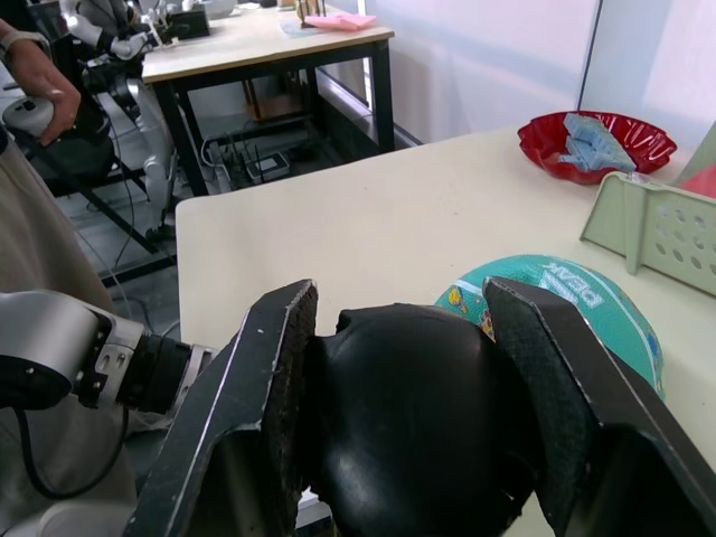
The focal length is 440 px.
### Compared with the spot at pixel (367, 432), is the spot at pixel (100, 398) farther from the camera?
Yes.

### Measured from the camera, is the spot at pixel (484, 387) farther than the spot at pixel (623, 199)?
No.

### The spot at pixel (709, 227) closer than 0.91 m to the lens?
Yes.

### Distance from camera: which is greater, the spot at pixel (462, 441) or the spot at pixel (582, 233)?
The spot at pixel (582, 233).

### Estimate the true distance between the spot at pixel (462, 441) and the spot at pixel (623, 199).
0.510 m.

